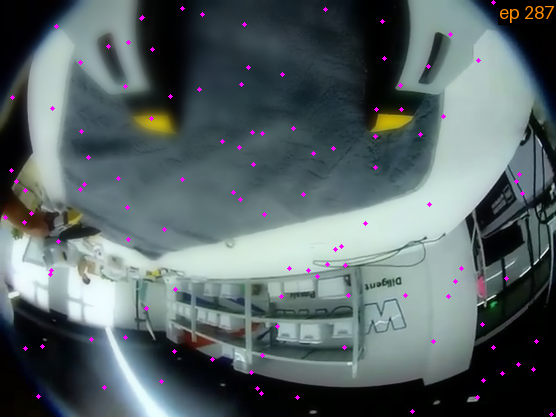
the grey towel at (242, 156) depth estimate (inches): 6
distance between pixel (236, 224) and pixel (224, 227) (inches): 1
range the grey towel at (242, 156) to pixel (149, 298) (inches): 238
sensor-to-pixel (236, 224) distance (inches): 11
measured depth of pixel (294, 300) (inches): 106
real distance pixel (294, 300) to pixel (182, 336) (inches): 140
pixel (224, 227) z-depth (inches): 12
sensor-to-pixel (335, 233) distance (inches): 14
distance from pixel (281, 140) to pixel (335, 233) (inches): 11
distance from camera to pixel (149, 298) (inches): 161
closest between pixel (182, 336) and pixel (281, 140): pixel (281, 140)
